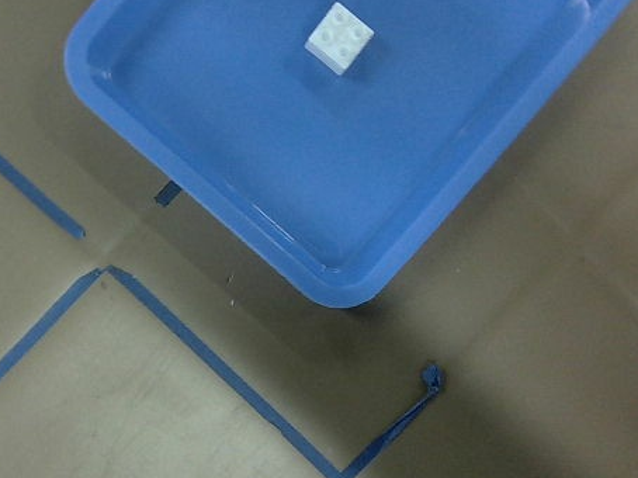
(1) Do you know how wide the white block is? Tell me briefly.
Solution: Maybe 34 millimeters.
